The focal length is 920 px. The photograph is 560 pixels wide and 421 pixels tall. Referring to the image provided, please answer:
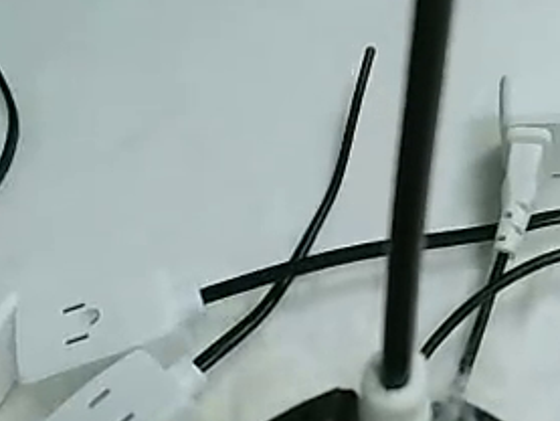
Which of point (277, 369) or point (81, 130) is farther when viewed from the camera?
point (81, 130)

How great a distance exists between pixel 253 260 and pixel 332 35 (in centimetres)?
10.8

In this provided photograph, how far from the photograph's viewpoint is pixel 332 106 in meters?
0.343

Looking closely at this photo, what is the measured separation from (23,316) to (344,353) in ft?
0.327

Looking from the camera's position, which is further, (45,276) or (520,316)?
(45,276)

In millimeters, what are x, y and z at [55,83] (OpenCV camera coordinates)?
(-93, -53, 413)

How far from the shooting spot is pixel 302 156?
333 mm

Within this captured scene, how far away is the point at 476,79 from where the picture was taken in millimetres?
327

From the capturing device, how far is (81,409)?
263 millimetres

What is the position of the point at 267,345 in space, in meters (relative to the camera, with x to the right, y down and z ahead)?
(-0.004, 0.041, 0.282)

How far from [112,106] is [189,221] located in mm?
82

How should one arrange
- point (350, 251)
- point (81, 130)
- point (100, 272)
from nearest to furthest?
point (350, 251) → point (100, 272) → point (81, 130)

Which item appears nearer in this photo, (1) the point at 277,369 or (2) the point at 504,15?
(1) the point at 277,369

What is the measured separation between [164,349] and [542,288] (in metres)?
0.114

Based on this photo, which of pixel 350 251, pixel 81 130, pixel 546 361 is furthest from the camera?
pixel 81 130

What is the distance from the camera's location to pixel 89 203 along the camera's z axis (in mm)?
358

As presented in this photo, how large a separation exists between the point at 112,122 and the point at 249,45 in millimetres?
63

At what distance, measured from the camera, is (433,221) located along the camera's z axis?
0.959 ft

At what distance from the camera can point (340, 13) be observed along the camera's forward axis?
37.7 centimetres

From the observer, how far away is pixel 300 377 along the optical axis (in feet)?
0.887

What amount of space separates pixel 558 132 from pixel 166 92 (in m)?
0.168

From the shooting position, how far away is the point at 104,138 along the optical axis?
37.9 cm

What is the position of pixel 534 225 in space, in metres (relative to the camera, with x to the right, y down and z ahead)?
(0.078, 0.004, 0.275)
